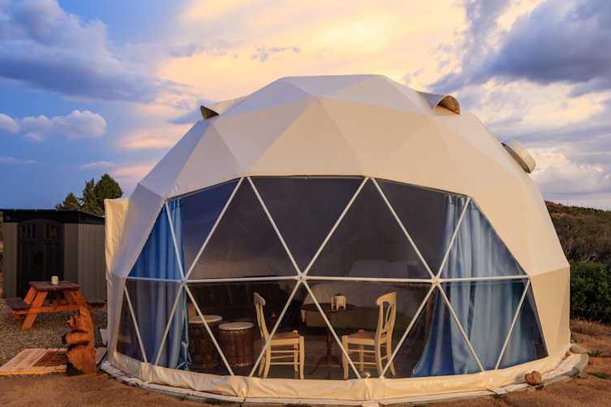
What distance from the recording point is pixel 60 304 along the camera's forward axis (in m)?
13.3

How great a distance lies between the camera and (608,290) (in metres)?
14.2

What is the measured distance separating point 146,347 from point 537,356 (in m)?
5.71

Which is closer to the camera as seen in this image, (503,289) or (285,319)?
(503,289)

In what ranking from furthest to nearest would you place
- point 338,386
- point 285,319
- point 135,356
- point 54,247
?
point 54,247 > point 285,319 > point 135,356 > point 338,386

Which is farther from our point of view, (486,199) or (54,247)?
(54,247)

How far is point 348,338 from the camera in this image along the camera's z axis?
7.45 meters

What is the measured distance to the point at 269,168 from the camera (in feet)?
25.9

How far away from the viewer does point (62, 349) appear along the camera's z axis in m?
10.4

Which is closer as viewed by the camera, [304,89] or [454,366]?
[454,366]

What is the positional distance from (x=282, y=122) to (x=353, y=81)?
1.62m

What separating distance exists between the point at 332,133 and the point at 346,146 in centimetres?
33

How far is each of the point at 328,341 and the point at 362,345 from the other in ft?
2.75

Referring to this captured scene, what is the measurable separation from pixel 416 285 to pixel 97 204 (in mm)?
25018

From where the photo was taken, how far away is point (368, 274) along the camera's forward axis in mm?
10497

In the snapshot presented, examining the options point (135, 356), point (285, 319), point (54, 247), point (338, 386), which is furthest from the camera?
point (54, 247)

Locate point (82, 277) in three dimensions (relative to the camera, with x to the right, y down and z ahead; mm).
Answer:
(-6147, 2064, 16400)

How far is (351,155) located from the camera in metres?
7.90

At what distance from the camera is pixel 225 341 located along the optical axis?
8.06 meters

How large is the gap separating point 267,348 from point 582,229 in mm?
22168

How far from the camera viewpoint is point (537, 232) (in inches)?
350

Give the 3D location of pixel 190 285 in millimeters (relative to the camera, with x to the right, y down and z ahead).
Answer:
(-1554, 1111, 7959)

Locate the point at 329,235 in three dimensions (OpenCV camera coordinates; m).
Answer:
(0.30, 0.40, 7.23)
